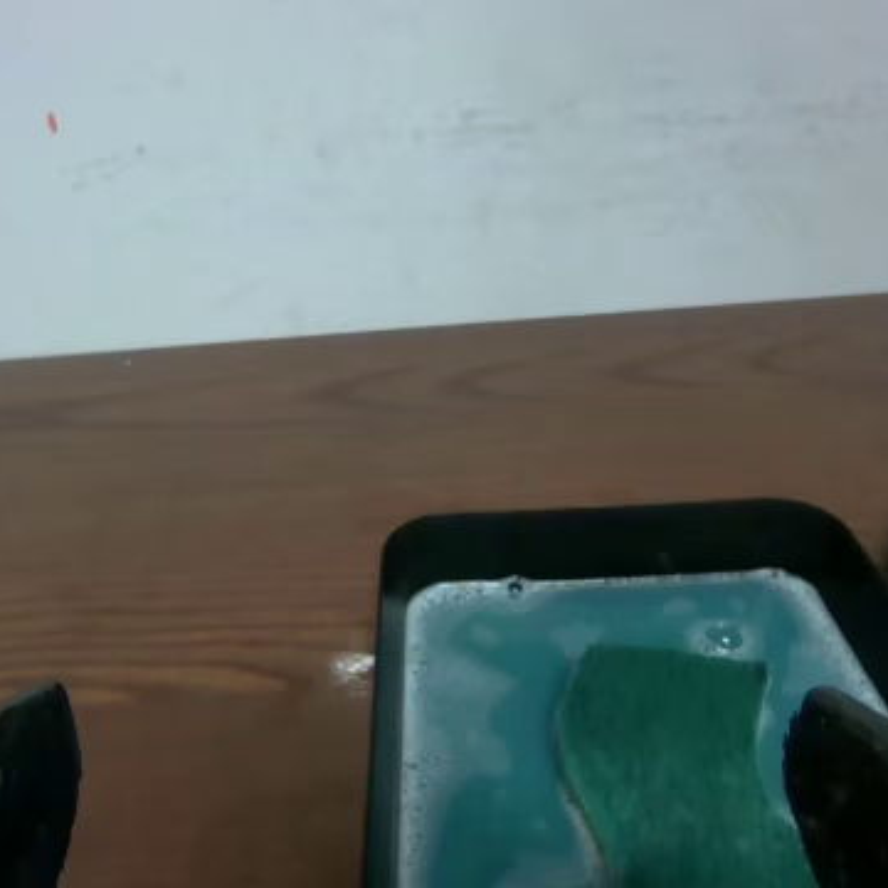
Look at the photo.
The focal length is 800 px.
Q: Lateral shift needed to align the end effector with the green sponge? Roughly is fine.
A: That's 7 centimeters to the right.
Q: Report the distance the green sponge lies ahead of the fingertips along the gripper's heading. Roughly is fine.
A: Roughly 13 centimeters ahead of the tips.
